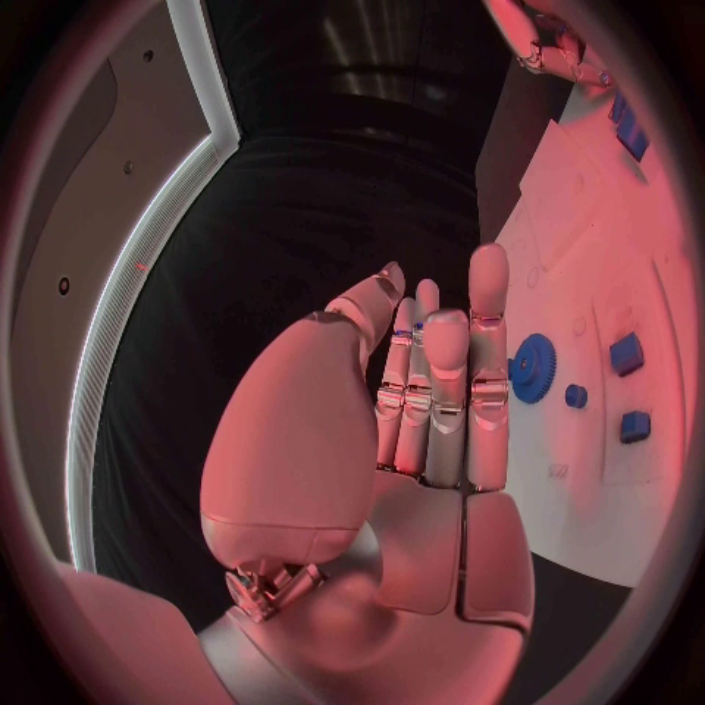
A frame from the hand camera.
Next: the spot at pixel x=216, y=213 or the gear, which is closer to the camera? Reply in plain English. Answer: The closer one is the gear.
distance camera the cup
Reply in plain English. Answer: I don't see the cup anywhere in the frame.
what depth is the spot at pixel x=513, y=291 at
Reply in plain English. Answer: The camera is 0.235 meters from the spot at pixel x=513, y=291.
